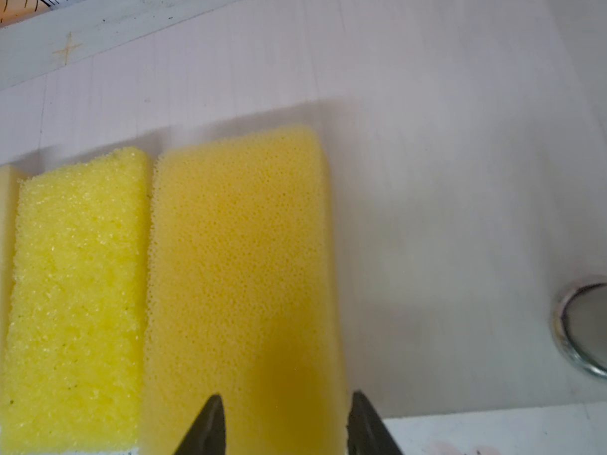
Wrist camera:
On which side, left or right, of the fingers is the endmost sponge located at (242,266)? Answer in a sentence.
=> With the gripper as reference, the endmost sponge located at (242,266) sits to the left.
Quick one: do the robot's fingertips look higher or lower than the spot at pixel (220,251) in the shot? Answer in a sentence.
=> In the shot, the robot's fingertips appear lower than the spot at pixel (220,251).
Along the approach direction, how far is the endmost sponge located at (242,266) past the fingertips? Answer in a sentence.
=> The axial distance from the jaws to the endmost sponge located at (242,266) is 0.041 m.
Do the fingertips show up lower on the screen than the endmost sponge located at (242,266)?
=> Yes.
